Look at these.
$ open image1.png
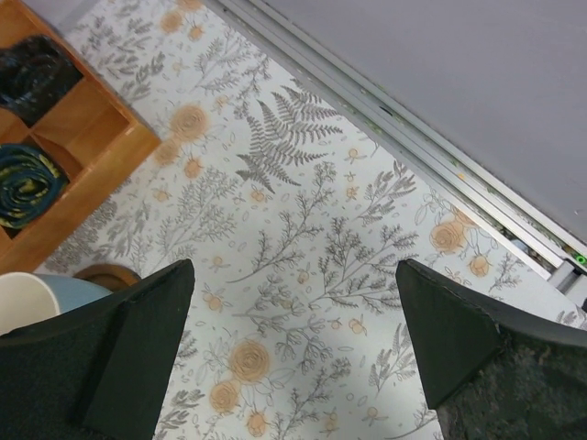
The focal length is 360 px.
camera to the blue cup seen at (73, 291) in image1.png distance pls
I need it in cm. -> 28.5 centimeters
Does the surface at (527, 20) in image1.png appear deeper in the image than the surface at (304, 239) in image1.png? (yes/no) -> no
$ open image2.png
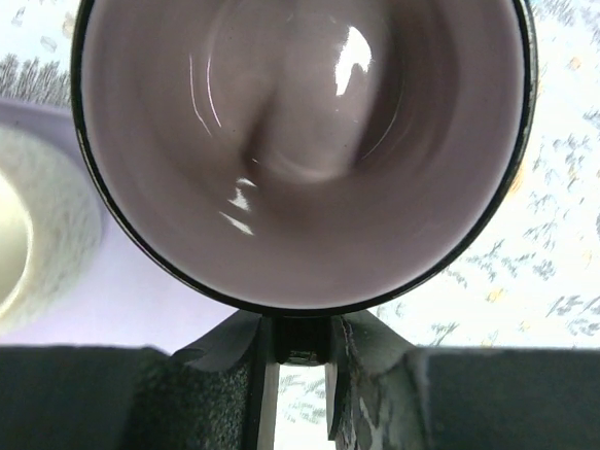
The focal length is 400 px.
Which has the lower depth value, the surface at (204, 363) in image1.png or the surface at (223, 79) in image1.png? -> the surface at (204, 363) in image1.png
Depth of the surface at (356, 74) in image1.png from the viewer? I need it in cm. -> 38.0 centimeters
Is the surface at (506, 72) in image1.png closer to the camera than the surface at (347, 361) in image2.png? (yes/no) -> no
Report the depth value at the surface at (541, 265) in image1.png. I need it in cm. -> 33.3 centimeters
